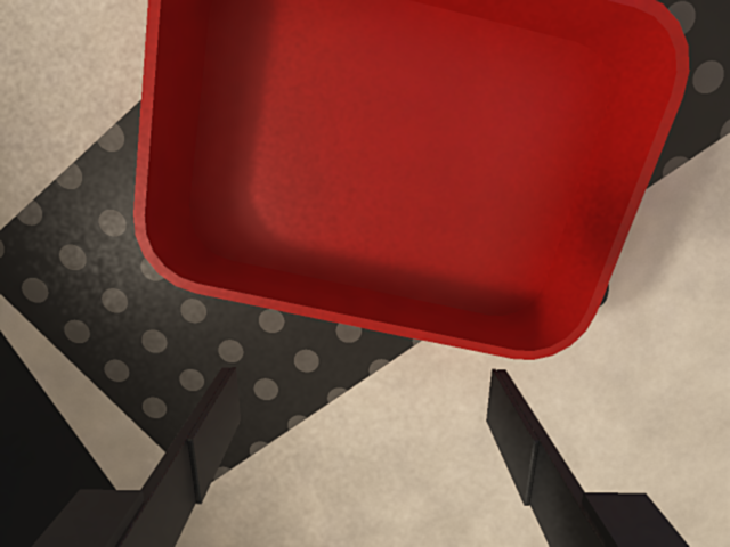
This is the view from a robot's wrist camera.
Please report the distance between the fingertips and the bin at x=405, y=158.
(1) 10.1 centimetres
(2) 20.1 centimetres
(2) 20.1 centimetres
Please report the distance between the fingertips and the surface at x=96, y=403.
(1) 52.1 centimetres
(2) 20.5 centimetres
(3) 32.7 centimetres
(3) 32.7 centimetres
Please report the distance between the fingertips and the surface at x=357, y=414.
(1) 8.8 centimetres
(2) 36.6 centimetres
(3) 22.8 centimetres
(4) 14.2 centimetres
(3) 22.8 centimetres
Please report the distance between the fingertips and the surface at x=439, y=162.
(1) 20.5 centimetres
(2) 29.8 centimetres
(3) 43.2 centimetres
(1) 20.5 centimetres
